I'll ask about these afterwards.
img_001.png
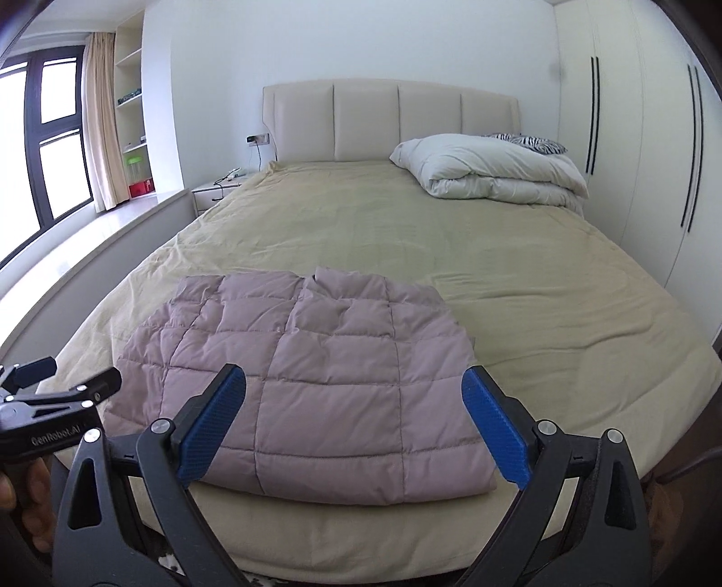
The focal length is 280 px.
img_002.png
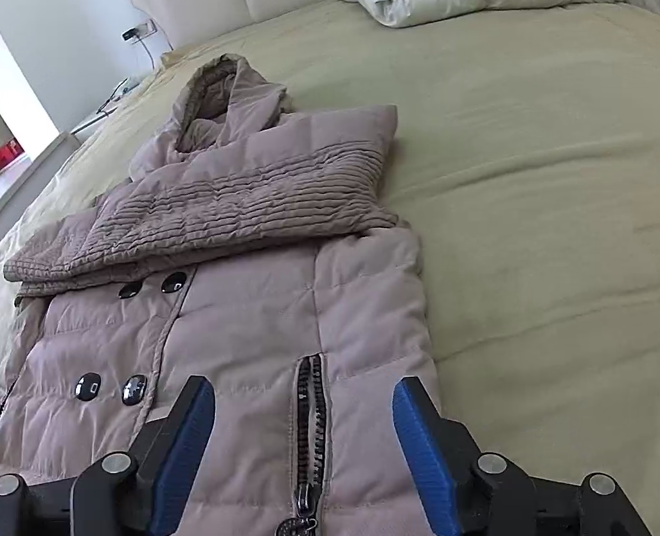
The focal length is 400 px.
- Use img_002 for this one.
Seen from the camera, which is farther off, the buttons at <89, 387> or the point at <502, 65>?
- The point at <502, 65>
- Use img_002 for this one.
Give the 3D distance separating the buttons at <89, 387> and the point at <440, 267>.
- 0.307 m
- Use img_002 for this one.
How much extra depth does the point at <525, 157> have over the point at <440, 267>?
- 0.067 m
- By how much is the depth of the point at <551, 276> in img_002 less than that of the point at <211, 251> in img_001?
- 0.443 m
